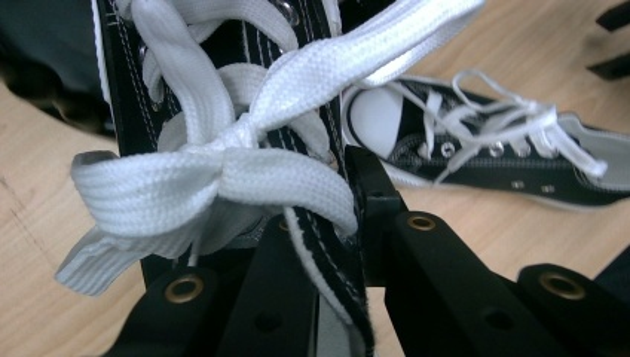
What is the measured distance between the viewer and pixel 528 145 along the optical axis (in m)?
0.213

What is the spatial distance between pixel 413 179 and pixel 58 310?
11.28 inches

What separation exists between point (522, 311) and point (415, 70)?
278mm

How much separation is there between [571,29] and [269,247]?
1.296 feet

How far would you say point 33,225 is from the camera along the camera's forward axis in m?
0.247

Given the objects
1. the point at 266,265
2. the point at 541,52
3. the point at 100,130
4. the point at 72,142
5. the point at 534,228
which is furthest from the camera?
the point at 541,52

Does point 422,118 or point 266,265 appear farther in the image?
point 422,118

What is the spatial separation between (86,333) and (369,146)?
0.838 ft

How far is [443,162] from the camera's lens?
234 millimetres

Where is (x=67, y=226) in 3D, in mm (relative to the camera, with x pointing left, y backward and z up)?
(193, -249, -37)

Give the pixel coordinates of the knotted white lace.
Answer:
(216, 179)

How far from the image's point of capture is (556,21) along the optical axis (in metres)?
0.316

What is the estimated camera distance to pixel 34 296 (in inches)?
9.50

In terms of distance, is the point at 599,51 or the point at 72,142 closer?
the point at 72,142

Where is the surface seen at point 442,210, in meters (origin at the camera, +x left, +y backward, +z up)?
(-0.111, -0.281, -0.028)

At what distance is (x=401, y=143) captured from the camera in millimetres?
236

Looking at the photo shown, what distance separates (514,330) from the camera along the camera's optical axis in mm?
48

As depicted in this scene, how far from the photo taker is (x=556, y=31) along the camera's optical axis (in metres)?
0.314
